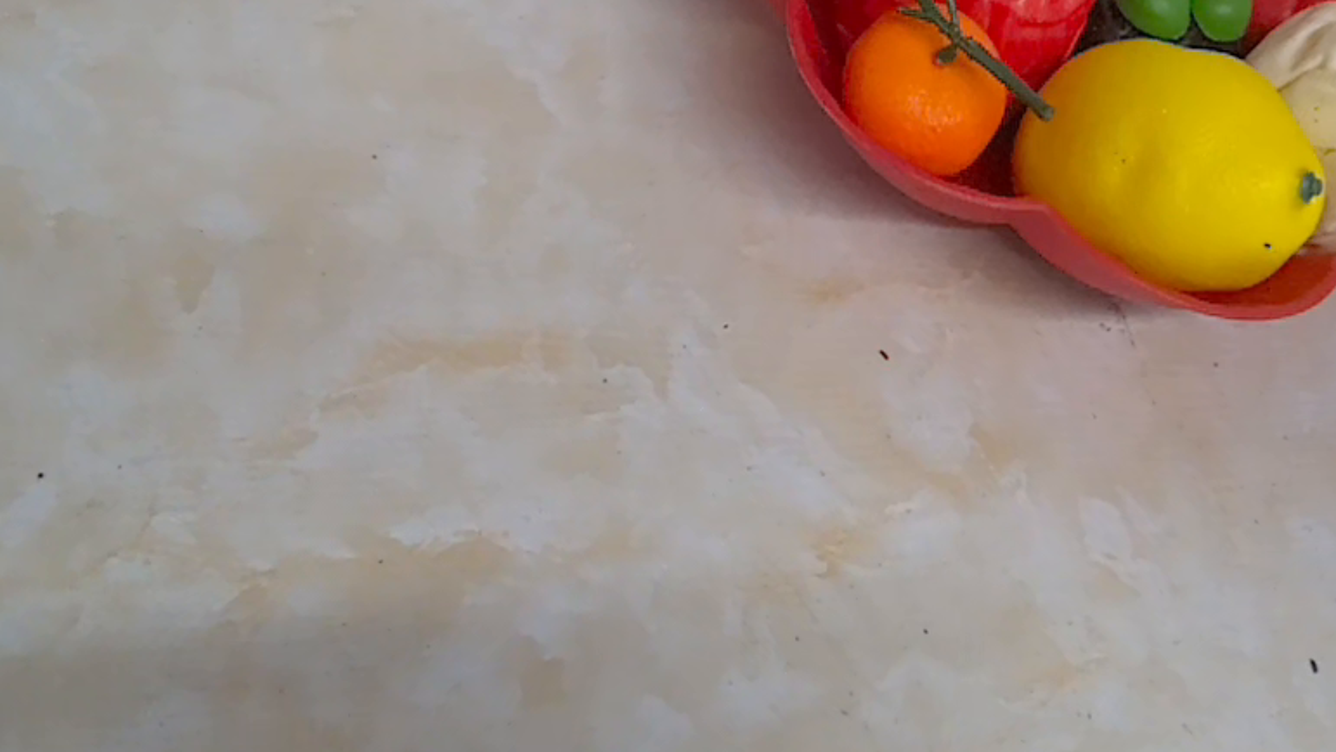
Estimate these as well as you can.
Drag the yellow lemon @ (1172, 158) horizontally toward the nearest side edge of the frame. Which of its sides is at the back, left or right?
Left

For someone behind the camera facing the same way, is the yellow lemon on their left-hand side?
No

